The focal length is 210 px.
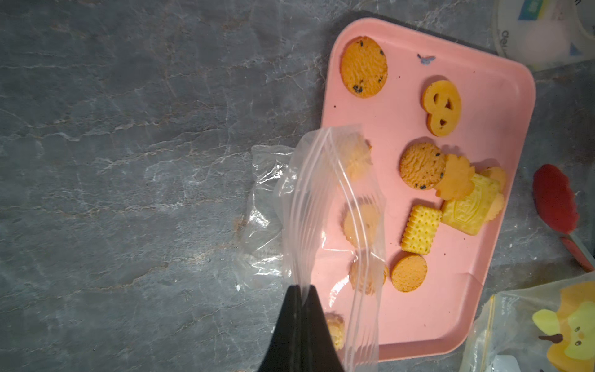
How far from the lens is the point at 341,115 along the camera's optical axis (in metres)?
0.182

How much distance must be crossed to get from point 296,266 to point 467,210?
206 millimetres

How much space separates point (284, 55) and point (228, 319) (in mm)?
227

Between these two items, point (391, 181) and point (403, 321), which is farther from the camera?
point (403, 321)

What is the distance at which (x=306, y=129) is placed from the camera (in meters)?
0.181

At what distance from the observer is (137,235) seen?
0.168m

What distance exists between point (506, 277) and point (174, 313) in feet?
1.284

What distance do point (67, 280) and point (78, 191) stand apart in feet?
0.227

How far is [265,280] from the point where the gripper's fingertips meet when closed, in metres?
0.115

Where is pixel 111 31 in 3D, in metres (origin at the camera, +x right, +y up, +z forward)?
(-0.128, 0.095, 0.141)

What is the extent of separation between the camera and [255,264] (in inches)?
7.61

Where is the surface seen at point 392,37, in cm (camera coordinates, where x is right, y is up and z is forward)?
(7.9, 11.3, 17.6)

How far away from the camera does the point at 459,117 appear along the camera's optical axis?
0.651 feet

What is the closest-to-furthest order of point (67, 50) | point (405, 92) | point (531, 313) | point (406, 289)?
point (67, 50), point (405, 92), point (406, 289), point (531, 313)

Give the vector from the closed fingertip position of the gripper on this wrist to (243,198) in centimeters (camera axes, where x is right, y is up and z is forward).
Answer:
(-4.9, 3.5, 8.5)

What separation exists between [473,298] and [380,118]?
236 millimetres

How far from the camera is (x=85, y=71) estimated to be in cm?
14.2

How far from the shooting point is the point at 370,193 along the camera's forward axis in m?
0.198

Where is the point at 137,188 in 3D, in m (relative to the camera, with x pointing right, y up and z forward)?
(-0.126, -0.006, 0.162)

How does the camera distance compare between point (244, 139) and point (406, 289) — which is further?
point (406, 289)

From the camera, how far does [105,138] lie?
151mm

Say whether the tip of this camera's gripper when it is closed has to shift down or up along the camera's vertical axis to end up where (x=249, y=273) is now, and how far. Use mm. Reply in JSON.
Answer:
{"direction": "down", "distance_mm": 31}

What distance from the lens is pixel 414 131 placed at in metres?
0.200

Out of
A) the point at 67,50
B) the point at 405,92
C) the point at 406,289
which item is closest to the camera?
the point at 67,50

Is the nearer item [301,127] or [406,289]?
[301,127]

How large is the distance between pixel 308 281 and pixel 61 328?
0.223 metres

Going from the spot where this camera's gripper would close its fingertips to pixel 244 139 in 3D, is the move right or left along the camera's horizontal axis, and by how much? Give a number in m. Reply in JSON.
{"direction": "left", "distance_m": 0.045}
